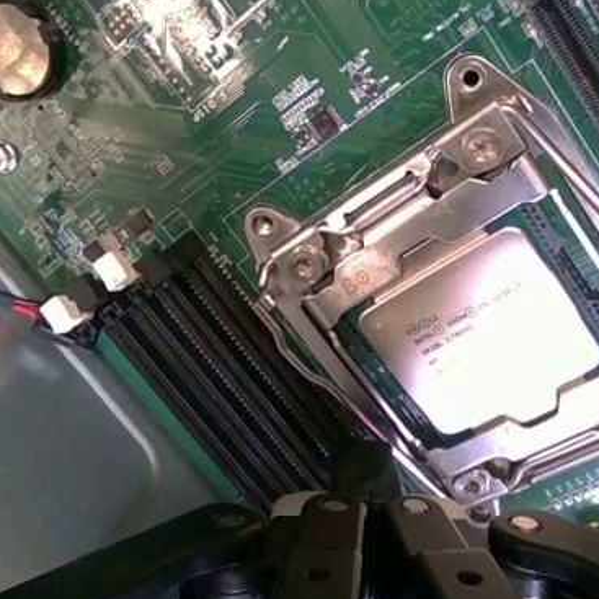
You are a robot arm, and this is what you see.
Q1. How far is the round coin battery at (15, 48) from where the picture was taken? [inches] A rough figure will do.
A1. 6 in

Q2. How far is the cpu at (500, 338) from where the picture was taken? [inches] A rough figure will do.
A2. 6 in

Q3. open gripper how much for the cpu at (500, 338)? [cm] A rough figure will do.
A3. 4 cm

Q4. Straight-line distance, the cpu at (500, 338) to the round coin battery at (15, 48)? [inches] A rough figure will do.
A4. 5 in

